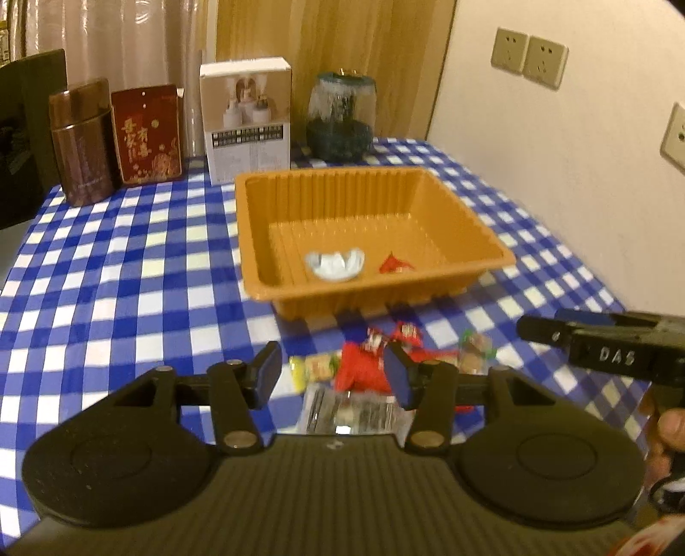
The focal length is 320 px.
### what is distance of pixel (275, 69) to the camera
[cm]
38.1

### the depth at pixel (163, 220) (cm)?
38.7

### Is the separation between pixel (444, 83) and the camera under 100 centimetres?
Yes.

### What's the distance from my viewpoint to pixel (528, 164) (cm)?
49.5

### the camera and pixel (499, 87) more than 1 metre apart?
No.

